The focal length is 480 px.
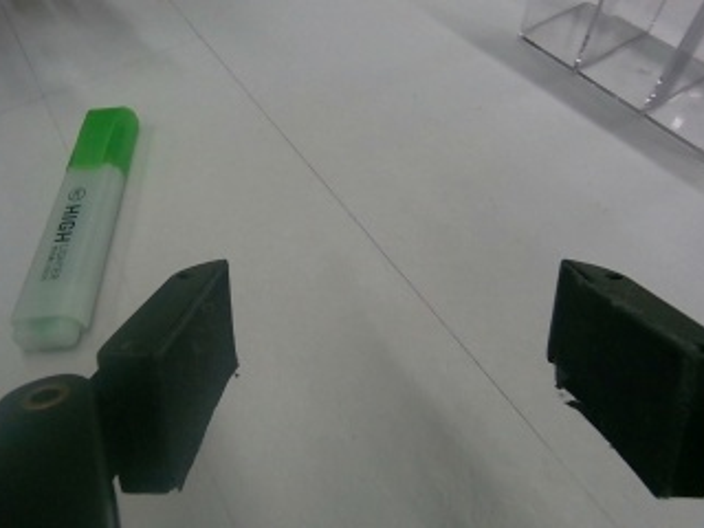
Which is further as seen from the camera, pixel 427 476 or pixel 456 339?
pixel 456 339

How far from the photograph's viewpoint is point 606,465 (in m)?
0.146

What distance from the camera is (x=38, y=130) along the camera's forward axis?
0.239m

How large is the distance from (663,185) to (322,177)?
147 mm

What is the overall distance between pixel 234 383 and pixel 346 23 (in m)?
0.223

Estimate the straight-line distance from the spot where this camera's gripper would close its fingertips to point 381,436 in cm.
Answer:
6.3

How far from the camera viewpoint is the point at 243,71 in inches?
10.24

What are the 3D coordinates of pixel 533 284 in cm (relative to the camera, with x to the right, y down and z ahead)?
(6.8, 0.8, 18.1)

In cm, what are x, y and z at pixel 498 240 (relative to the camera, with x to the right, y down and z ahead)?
(5.9, -0.9, 19.2)

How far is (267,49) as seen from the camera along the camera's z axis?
0.271 metres

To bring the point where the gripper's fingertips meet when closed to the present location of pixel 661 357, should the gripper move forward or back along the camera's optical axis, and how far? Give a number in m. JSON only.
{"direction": "back", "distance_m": 0.042}

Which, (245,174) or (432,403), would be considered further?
(245,174)

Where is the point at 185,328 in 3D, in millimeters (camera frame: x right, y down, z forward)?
(-26, 10, 75)

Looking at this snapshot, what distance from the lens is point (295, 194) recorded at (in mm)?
209

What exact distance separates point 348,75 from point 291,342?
155 mm

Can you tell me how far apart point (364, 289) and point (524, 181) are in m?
0.089

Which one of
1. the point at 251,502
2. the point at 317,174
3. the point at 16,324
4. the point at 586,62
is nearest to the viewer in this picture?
the point at 251,502

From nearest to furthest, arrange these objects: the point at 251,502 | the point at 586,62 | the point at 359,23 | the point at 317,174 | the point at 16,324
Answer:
the point at 251,502, the point at 16,324, the point at 317,174, the point at 586,62, the point at 359,23

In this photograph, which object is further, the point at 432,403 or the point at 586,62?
the point at 586,62

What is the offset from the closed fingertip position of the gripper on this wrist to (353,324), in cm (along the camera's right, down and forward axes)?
(-0.8, 1.6, 6.2)

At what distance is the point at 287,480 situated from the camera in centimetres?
14.6

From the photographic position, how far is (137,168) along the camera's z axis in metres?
0.222

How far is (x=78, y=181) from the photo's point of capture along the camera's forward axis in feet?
0.654

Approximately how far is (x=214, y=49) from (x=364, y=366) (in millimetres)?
209

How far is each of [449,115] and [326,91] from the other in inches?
2.55

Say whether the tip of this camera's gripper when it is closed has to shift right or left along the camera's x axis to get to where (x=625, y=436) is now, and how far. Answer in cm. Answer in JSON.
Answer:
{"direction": "right", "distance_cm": 3.7}

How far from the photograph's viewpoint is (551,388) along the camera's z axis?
159mm
